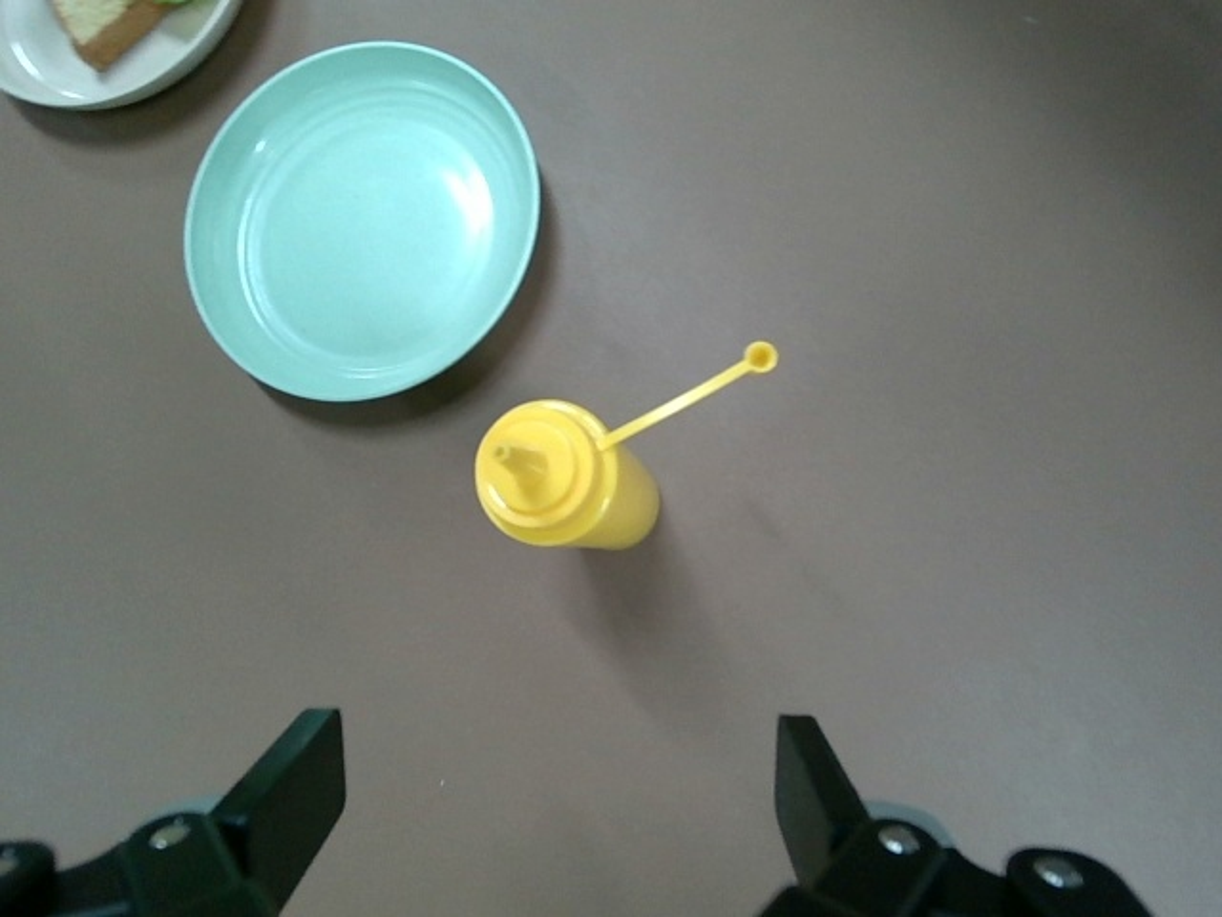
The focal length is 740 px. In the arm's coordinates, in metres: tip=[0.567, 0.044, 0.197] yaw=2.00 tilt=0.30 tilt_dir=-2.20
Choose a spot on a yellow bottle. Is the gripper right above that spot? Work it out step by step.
Yellow bottle: pixel (564, 478)
Where the gripper would land: (653, 643)
Gap right in the picture ≈ -0.011 m
Gap up in the picture ≈ 0.063 m
Picture right, in the arm's axes = (cos(yaw), sin(yaw)) = (cos(2.00), sin(2.00)) = (-0.416, 0.909)
Picture up, in the arm's axes = (-sin(yaw), cos(yaw)) = (-0.909, -0.416)
Move = gap right * picture right + gap up * picture up = -0.011 * (-0.416, 0.909) + 0.063 * (-0.909, -0.416) = (-0.053, -0.036) m
Goal = tip + move = (0.567, 0.044) + (-0.053, -0.036) = (0.514, 0.008) m
Distance to move = sqrt((-0.053)^2 + (-0.036)^2) = 0.064 m
Lined up (within 0.02 m)? 0.064 >= 0.02, so no
